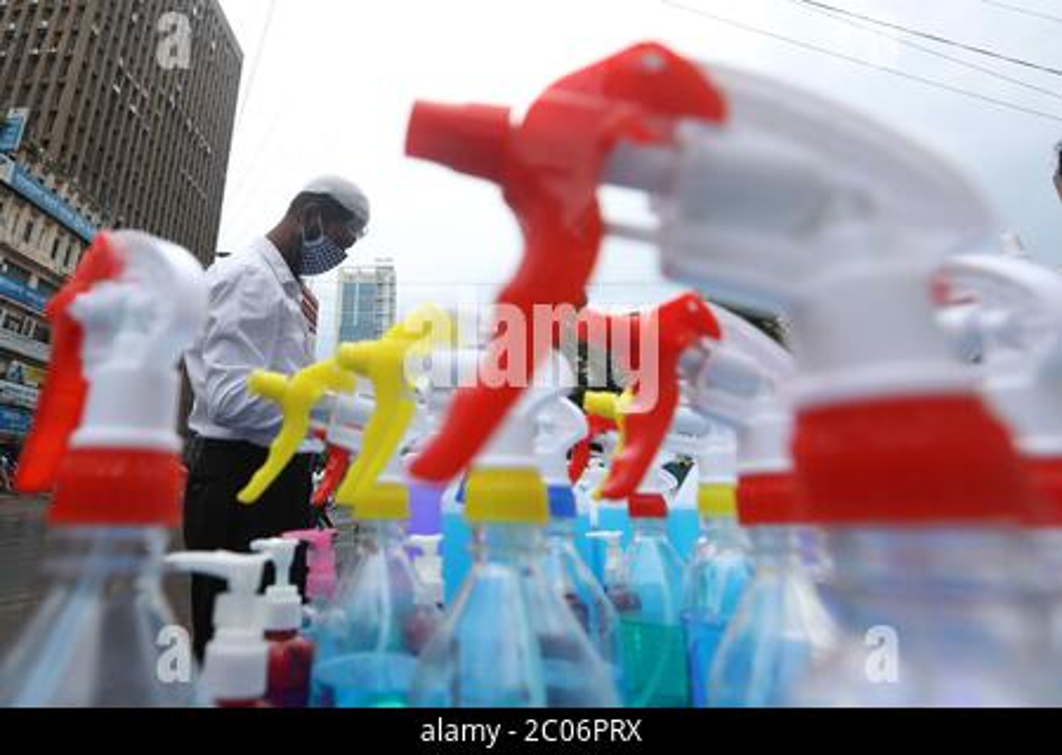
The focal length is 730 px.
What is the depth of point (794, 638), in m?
0.841
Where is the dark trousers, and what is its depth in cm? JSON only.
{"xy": [237, 517], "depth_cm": 184.7}
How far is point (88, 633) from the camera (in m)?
0.732
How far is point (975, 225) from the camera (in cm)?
62.9
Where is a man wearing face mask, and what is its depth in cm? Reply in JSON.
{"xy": [246, 348], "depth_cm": 188.0}
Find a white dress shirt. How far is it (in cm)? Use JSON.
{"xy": [246, 345], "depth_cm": 187.9}
